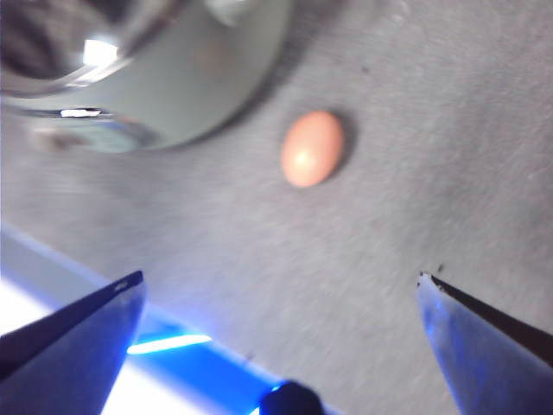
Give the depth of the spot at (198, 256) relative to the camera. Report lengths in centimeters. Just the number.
34.0
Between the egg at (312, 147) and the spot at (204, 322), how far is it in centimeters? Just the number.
17.2
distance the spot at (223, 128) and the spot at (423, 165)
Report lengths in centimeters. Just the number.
17.5
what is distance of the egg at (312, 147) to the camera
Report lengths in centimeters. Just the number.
28.9
